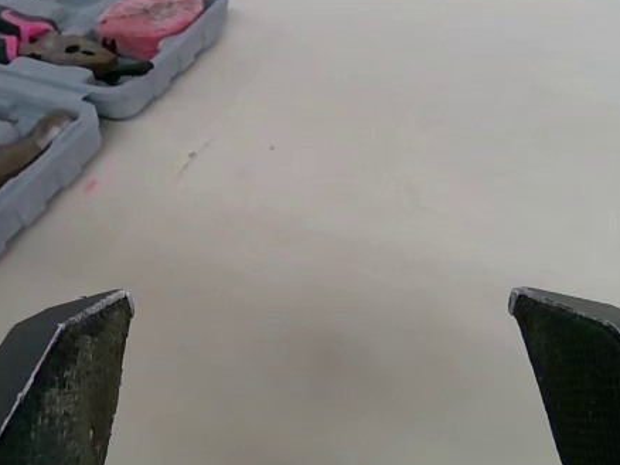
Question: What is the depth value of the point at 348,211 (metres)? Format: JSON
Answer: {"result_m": 0.251}

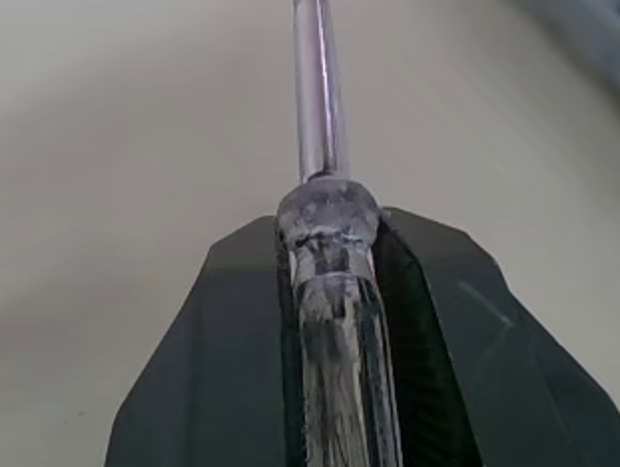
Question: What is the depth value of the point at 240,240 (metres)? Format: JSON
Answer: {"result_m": 0.093}

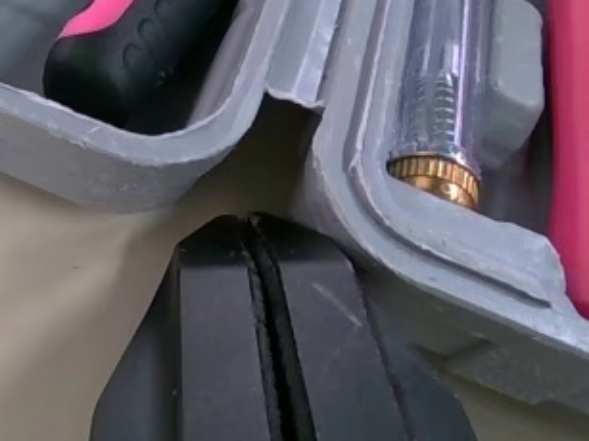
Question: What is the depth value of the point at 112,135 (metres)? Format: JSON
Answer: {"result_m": 0.078}

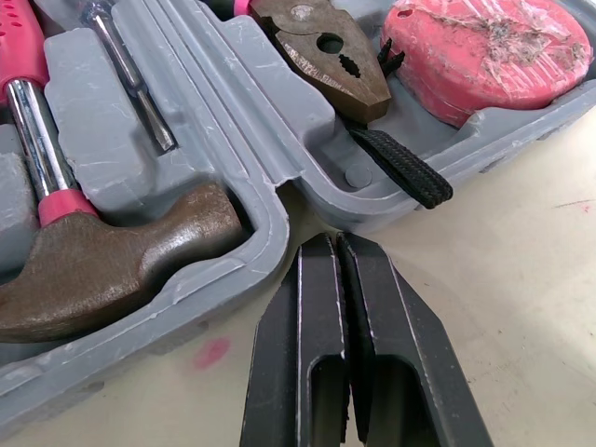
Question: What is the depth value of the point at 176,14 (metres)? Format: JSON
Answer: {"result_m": 0.117}

